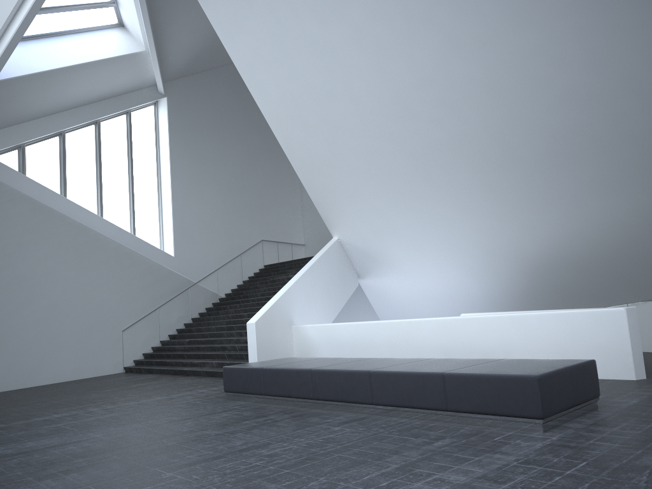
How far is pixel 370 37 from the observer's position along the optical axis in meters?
10.5

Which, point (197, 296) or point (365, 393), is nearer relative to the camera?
point (365, 393)

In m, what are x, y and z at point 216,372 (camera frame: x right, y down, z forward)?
(-2.64, 3.10, 13.63)

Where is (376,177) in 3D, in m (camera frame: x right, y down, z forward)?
(1.26, -1.68, 14.11)

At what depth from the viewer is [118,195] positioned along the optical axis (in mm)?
18881

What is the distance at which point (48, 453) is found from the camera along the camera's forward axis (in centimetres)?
649

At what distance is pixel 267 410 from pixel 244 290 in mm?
13563

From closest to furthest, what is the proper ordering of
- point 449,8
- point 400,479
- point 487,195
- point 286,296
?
point 400,479 < point 449,8 < point 487,195 < point 286,296

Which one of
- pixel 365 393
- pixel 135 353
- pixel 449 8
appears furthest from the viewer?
pixel 135 353

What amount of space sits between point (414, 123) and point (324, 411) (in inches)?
253

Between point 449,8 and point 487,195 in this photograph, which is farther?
point 487,195

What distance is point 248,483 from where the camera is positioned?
185 inches

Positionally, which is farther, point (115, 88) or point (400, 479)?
point (115, 88)

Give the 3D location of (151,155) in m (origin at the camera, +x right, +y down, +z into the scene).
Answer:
(-6.30, -3.20, 20.37)

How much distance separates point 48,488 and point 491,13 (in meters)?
8.45

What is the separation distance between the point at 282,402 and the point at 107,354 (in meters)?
10.3

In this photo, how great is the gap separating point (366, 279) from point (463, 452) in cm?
1446

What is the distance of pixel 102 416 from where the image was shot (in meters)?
8.99

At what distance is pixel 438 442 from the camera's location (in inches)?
221

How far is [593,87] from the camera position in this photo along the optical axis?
872cm

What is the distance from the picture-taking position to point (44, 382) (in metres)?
15.2

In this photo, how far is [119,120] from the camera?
19.3 metres

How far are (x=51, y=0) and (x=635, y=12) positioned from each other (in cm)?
1319
